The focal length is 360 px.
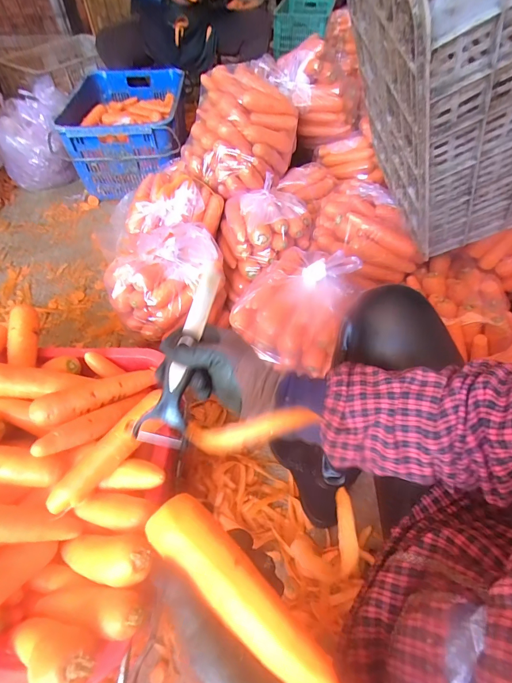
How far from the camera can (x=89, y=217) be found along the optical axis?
4.684 ft

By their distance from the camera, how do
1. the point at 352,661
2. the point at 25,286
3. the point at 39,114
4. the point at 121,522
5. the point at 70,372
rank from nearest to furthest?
the point at 352,661
the point at 121,522
the point at 70,372
the point at 25,286
the point at 39,114

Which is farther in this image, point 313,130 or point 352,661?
point 313,130

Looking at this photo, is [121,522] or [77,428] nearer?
[121,522]

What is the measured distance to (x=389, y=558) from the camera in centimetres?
34.4

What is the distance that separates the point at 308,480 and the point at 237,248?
56.8 centimetres

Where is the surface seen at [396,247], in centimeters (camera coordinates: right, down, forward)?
(32.2, -21.4, 81.3)

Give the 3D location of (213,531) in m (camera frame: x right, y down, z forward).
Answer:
(-0.035, 0.155, 0.290)

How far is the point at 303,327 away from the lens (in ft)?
2.17

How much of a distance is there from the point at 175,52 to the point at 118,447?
6.470ft

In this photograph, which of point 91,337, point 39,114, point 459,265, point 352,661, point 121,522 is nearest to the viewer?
point 352,661

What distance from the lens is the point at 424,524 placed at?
36.8cm

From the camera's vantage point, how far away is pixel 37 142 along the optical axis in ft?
4.18

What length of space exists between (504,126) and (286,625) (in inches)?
25.21

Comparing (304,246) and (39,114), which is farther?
(39,114)

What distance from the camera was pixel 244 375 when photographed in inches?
14.02

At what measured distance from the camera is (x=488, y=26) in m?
0.38

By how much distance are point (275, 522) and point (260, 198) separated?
760 millimetres

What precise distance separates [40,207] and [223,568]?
5.085 ft

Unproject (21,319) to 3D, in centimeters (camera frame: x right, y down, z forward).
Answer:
(-39.3, -3.6, 59.5)

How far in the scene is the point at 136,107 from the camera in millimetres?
1652

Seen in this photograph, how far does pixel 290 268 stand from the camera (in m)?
0.73

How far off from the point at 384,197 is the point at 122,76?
1.45 m
